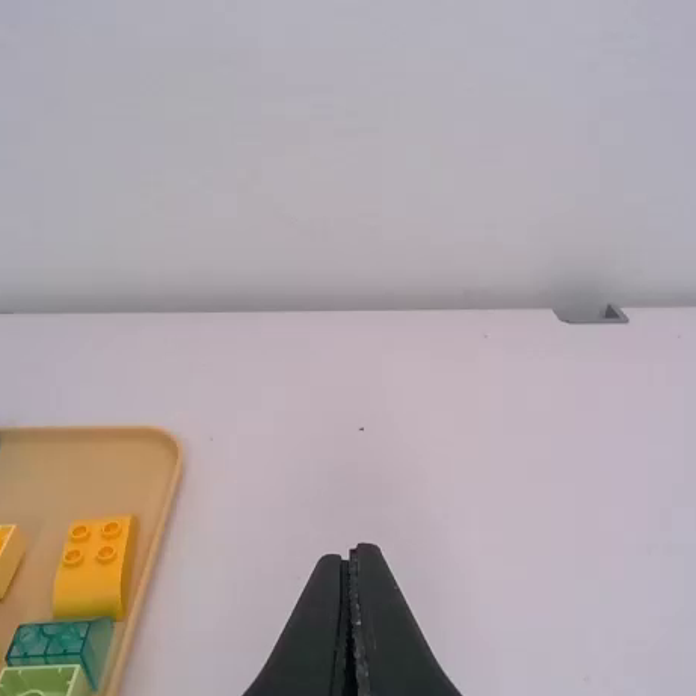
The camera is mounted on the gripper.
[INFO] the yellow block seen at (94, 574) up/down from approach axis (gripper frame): down 14.5 cm
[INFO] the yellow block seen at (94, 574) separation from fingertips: 23.8 cm
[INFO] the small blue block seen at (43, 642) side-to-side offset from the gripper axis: left 12.9 cm
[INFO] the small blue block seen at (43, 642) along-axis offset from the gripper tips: 10.0 cm
